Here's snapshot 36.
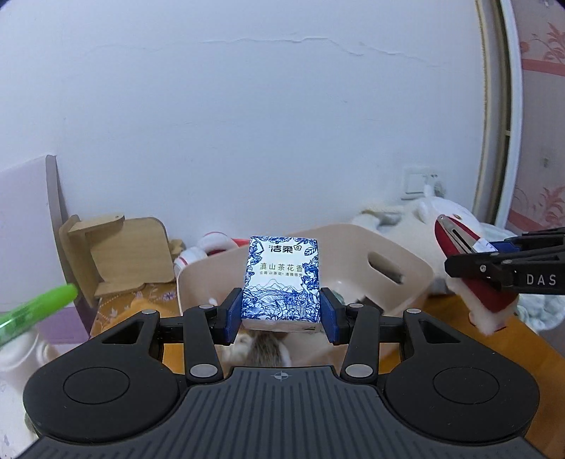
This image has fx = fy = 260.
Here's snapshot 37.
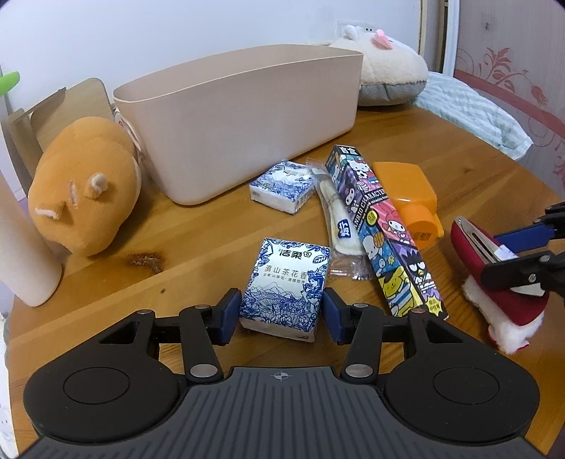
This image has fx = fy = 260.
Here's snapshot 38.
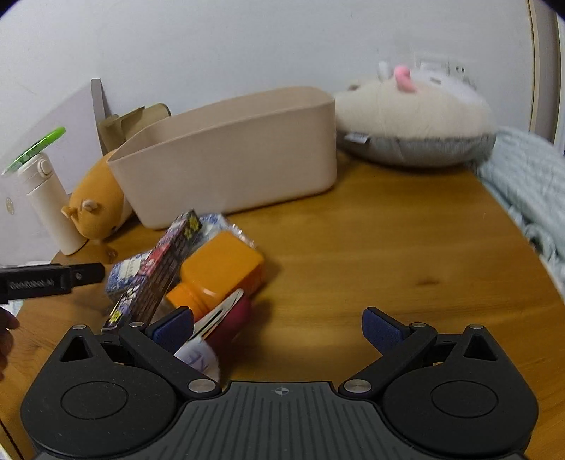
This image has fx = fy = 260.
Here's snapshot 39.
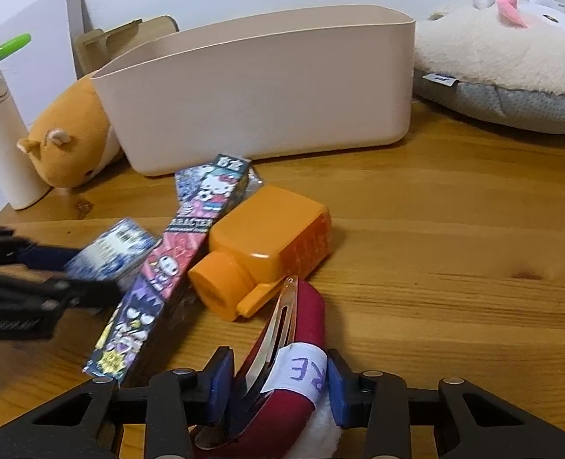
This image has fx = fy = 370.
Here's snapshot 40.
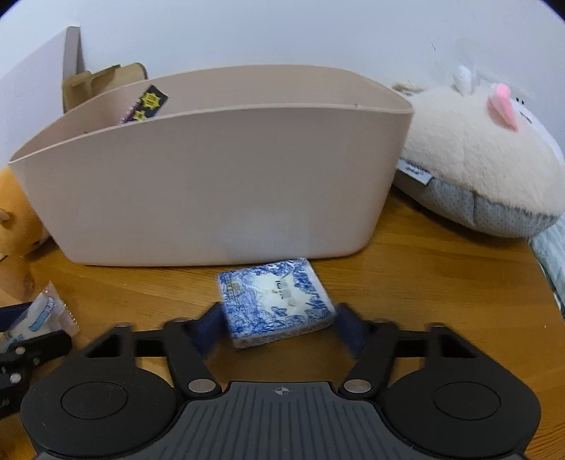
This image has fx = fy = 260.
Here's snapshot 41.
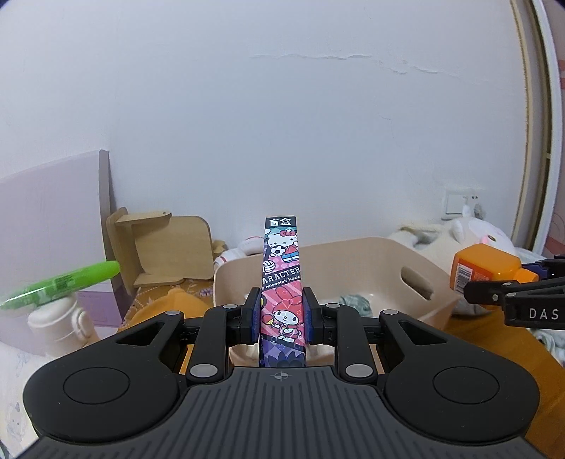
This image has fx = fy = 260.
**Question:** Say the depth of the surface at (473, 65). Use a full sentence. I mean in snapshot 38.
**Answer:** The surface at (473, 65) sits 38.6 cm from the camera.

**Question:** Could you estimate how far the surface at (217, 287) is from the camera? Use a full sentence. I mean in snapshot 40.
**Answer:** The depth at the surface at (217, 287) is 18.1 cm.

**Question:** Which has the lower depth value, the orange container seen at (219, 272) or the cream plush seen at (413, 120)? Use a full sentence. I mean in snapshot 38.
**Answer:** From the camera's viewpoint, the closer of the orange container seen at (219, 272) and the cream plush seen at (413, 120) is the orange container.

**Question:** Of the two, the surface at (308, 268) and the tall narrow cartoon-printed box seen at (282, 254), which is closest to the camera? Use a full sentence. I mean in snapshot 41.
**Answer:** When the surface at (308, 268) and the tall narrow cartoon-printed box seen at (282, 254) are compared by distance to the camera, the closer is the tall narrow cartoon-printed box seen at (282, 254).

